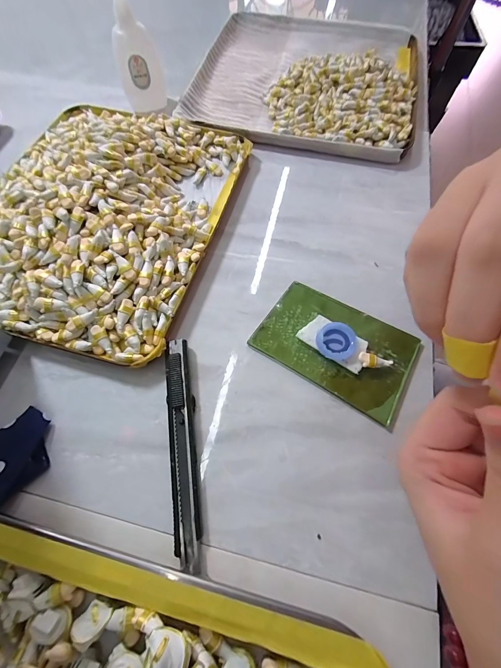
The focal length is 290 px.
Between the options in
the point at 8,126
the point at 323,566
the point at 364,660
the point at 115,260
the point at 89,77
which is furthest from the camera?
the point at 89,77

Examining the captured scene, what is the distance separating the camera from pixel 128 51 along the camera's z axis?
27.2 cm

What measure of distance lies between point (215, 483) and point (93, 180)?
234mm

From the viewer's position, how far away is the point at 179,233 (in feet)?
0.756

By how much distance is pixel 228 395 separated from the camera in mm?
194

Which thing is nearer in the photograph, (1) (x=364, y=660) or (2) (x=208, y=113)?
(1) (x=364, y=660)

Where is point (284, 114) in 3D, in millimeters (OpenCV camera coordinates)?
(35, -229, 301)

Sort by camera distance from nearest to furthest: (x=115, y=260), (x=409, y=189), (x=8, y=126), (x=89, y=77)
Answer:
1. (x=115, y=260)
2. (x=409, y=189)
3. (x=8, y=126)
4. (x=89, y=77)

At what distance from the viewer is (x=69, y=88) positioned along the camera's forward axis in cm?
33.4

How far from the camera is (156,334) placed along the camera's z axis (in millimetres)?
197

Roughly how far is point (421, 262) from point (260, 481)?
145 mm

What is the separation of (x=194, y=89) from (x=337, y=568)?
0.437m

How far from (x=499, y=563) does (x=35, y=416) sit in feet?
0.782

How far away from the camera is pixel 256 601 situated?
0.445 ft

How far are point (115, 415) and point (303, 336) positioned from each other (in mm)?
137

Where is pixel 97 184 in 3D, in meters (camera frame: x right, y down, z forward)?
(-0.117, -0.114, 0.221)

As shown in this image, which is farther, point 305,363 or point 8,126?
point 8,126

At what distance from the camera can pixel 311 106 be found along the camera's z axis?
298 mm

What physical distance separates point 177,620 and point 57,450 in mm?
115

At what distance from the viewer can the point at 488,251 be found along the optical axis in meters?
0.086

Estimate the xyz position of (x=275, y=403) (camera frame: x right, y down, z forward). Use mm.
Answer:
(16, 46, 192)

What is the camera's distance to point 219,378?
0.199m

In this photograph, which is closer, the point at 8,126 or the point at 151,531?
the point at 151,531
